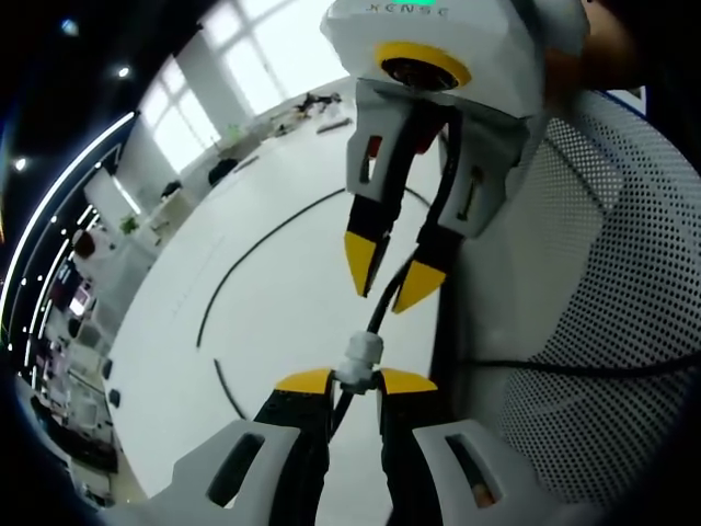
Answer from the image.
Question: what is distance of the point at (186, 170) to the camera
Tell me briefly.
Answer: The camera is separated from the point at (186, 170) by 2916mm.

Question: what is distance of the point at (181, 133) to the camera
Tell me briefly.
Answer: The camera is separated from the point at (181, 133) by 2346mm.

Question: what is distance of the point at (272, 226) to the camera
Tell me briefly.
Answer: The camera is separated from the point at (272, 226) by 502mm.

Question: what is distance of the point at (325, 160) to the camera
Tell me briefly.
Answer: The camera is separated from the point at (325, 160) by 655mm.

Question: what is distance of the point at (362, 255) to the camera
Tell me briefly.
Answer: The camera is separated from the point at (362, 255) by 135mm.

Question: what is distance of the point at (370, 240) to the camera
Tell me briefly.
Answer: The camera is separated from the point at (370, 240) by 129mm.

